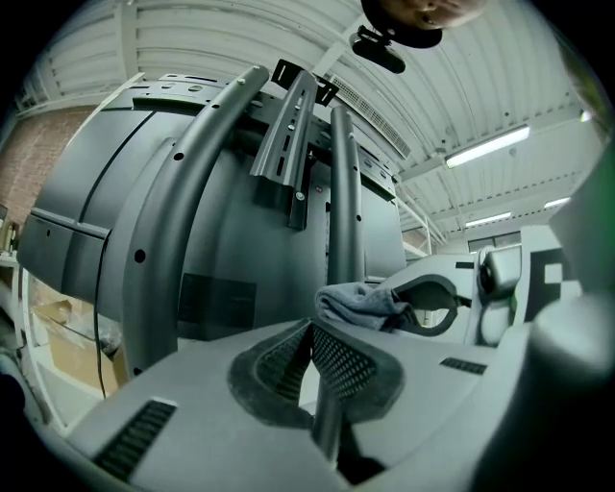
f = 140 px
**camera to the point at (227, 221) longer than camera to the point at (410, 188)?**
No.

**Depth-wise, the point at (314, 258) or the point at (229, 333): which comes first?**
The point at (229, 333).

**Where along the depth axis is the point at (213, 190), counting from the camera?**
~19.1 cm.

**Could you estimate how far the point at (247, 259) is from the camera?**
~19.2 cm.

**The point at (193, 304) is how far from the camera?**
~14.4 cm.

